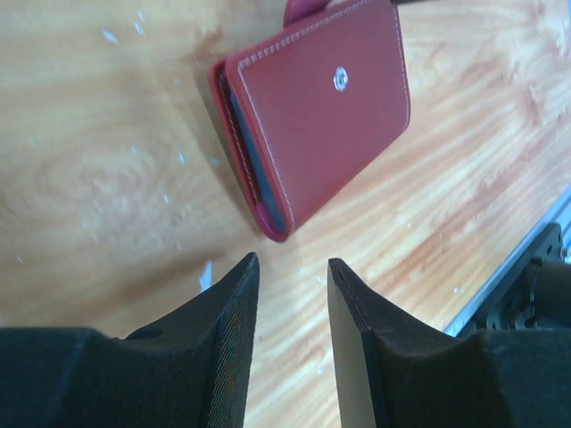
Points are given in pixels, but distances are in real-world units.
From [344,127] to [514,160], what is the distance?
0.253m

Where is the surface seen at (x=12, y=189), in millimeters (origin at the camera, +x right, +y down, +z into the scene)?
(-79, -7, 112)

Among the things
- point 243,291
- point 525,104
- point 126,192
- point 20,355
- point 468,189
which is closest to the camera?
point 20,355

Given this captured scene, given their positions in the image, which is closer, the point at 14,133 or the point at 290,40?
the point at 14,133

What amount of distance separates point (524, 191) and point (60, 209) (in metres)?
0.383

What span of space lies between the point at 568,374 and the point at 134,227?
12.8 cm

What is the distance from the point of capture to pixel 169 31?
14.2 cm

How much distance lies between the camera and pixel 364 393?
0.225ft

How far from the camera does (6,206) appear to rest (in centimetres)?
11.1

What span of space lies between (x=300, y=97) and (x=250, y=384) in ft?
0.397

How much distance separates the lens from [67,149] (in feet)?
0.397

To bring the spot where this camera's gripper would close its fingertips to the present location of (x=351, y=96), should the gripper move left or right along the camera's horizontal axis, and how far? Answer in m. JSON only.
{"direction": "right", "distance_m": 0.026}

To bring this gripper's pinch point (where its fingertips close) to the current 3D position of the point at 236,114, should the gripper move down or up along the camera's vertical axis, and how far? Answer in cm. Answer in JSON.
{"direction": "up", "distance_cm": 5.6}

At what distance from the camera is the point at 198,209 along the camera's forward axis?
5.86 inches

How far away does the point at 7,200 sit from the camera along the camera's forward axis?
0.112 meters

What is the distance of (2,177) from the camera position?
111 mm

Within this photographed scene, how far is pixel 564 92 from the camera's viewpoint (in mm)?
440

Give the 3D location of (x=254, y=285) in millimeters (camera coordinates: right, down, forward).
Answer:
(-10, 24, 127)

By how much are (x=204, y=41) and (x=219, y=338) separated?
4.72 inches

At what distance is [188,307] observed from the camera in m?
0.095

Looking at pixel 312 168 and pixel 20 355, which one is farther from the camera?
pixel 312 168

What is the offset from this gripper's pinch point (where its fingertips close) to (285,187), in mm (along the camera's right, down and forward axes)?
(-3, -30, 0)

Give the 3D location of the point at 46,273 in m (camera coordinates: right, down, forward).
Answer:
(-0.072, 0.018, 0.118)

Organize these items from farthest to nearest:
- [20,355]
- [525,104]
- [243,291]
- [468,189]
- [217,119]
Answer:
[525,104] → [468,189] → [217,119] → [243,291] → [20,355]

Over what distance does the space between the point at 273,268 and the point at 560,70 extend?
453 mm

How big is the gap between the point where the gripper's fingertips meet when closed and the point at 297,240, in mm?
33

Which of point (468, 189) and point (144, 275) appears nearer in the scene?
point (144, 275)
